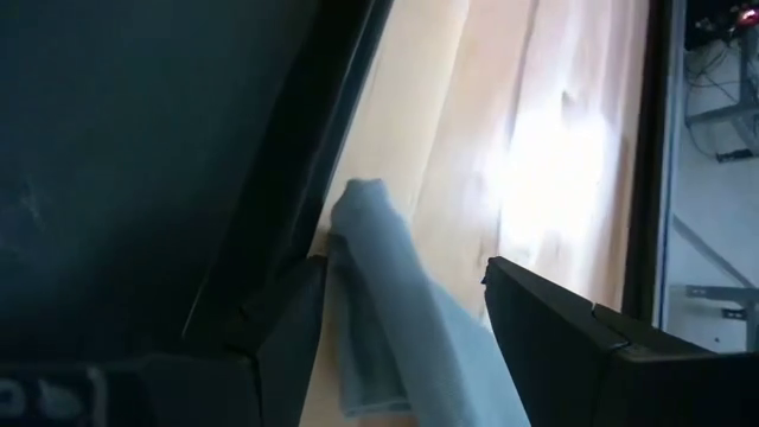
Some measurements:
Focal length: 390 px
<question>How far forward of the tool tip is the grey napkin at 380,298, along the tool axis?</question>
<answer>0.009 metres along the approach axis.</answer>
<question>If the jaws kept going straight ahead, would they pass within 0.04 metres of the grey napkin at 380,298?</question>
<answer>yes</answer>
